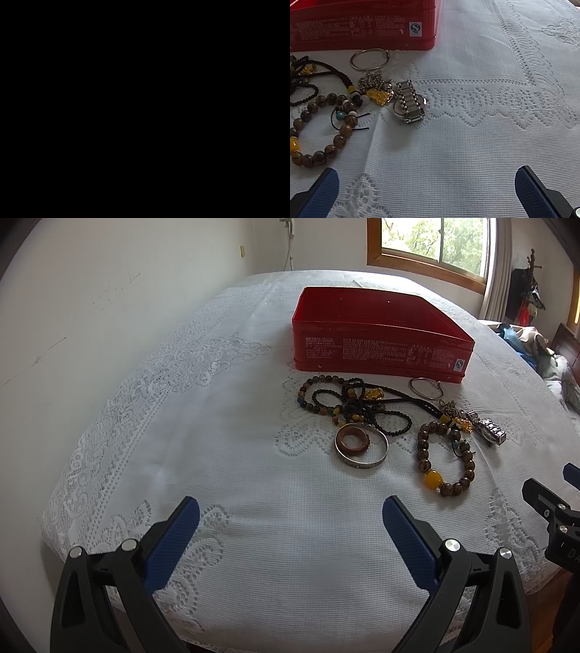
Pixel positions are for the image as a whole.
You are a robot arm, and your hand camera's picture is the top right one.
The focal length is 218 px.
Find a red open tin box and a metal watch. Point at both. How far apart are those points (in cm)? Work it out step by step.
Red open tin box: pixel (360, 25), depth: about 24.6 cm
Metal watch: pixel (409, 101), depth: about 18.8 cm
Gap in the image plane: about 11.7 cm
Depth gap = 24.6 - 18.8 = 5.8 cm
Total distance = sqrt(gap in the image plane^2 + depth gap^2) = sqrt(11.7^2 + 5.8^2) = 13.1 cm
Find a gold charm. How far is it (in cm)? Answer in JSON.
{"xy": [379, 95], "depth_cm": 20.8}
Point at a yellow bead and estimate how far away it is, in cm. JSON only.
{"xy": [292, 146], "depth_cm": 16.1}
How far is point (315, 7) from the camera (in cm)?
22.7
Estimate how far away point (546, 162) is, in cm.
16.1
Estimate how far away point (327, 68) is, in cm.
24.7
